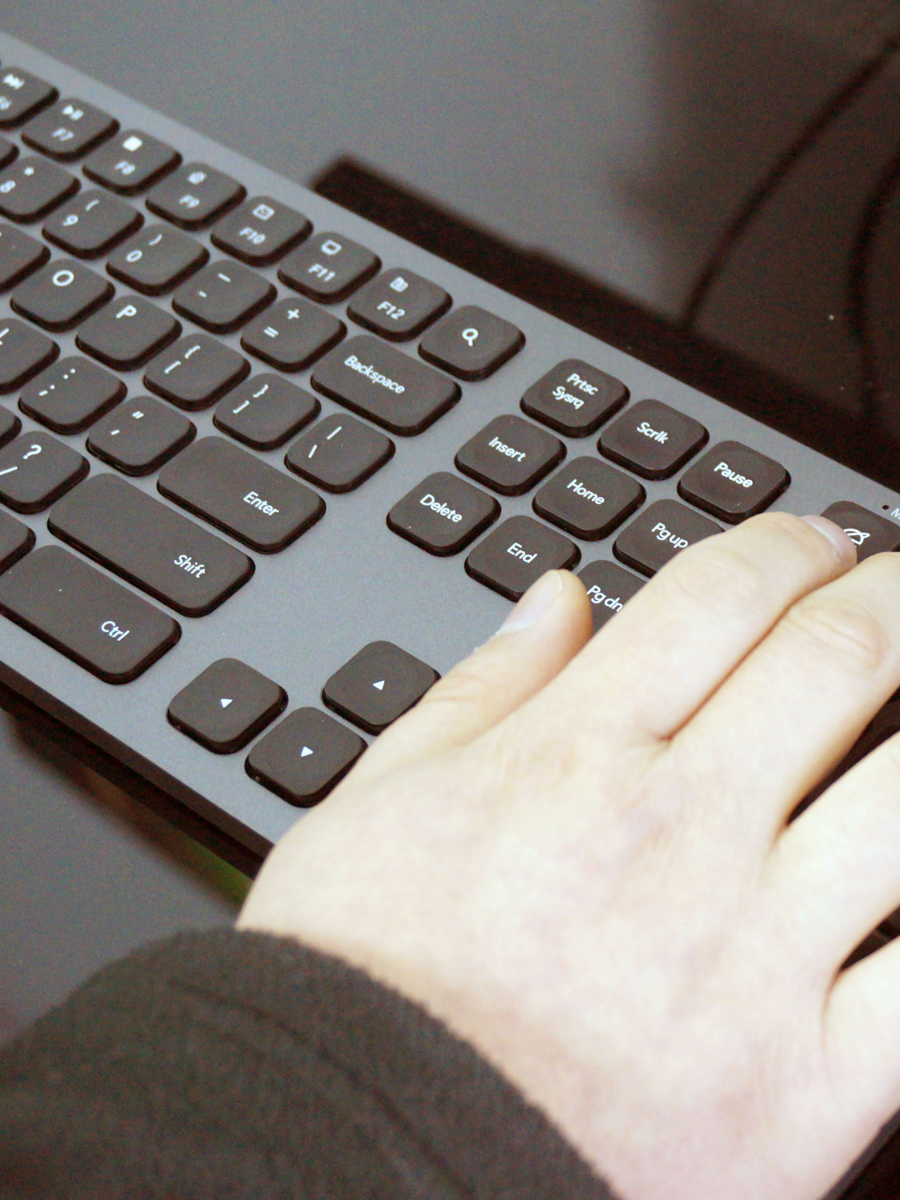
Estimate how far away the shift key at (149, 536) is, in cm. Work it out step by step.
Endpoints: (66, 494), (229, 595)
Actual size ~ 3.5 cm
Apparent size = sqrt((229 - 66)**2 + (595 - 494)**2) = 192 px
Focal length ~ 2550 px
Depth = focal length * actual size / apparent size = 2550 * 3.5 / 192 = 46.5 cm
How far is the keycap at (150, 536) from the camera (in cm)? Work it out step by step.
Endpoints: (67, 494), (229, 595)
Actual size ~ 3.5 cm
Apparent size = sqrt((229 - 67)**2 + (595 - 494)**2) = 191 px
Depth = focal length * actual size / apparent size = 2550 * 3.5 / 191 = 46.7 cm
